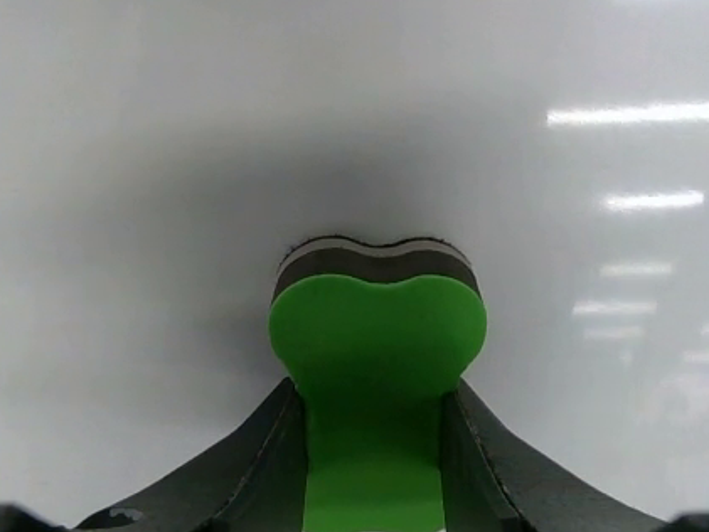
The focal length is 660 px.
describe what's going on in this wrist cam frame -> Two dark gripper fingers are closed around the narrow part of a green object with a rounded, two-lobed end and dark and light grey layers beneath it, which looks like a whiteboard eraser. It is held at or close to a shiny, pale surface. Bright streaks of reflected light show on the right, and there's a soft shadow around the object.
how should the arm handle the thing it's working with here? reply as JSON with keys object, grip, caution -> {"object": "green two-lobed eraser-like item with grey layers underneath", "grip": "keep both fingers on the narrow middle section with moderate force", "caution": "keep the layered underside flat to the surface and avoid scraping the fingertips on it"}
How far is the small green eraser block at (376, 342) located from pixel (106, 364) in inches? -> 3.0
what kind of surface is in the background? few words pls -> Glossy white or light grey surface, possibly a whiteboard.
which one closer to camera, pixel (106, 364) or pixel (79, 42)? -> pixel (79, 42)
